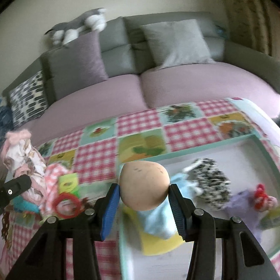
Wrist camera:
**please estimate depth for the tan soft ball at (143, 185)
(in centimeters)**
about 10.9 centimeters

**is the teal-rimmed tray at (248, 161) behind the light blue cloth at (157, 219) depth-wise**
yes

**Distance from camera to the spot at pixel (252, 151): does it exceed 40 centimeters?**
no

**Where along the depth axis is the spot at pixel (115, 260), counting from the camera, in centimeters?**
about 14.4 centimeters

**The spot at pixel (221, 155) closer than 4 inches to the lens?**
no

